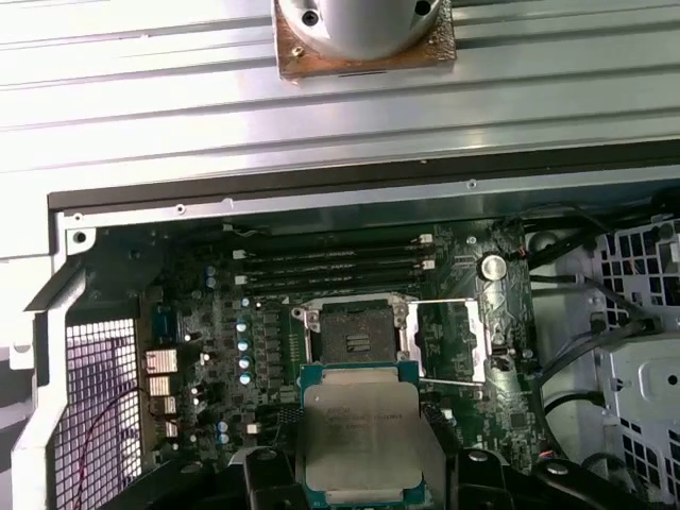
Less than 50 cm from the camera: is that where the cpu cover near (446,341) is?
Answer:
Yes.
Less than 90 cm from the camera: is that where point (162,141) is?
Answer:
Yes.
Less than 10 cm from the camera: is that where point (653,419) is?
Answer:
No.
Less than 30 cm from the camera: is that where point (179,122) is?
Answer:
No.
Less than 20 cm from the camera: is that where point (139,420) is?
Answer:
No.
Less than 60 cm from the camera: is that where point (168,170) is?
Answer:
Yes.
Is point (41,333) located more distant from the camera compared to point (457,70)?
Answer:
No.
